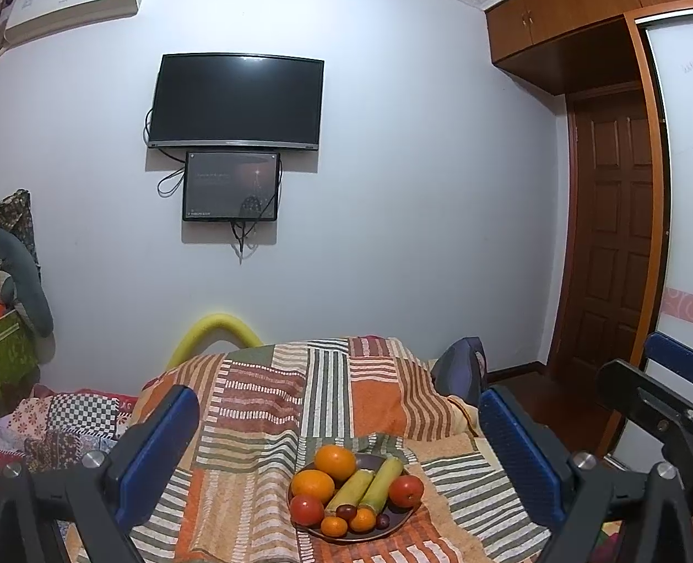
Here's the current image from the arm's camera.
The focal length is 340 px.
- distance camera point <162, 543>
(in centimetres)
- 29.4cm.
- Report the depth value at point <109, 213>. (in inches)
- 46.5in.
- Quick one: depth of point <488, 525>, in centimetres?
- 34.8cm.
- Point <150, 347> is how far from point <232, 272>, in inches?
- 20.8in.
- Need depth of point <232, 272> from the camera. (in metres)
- 1.415m.
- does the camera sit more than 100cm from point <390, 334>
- Yes.
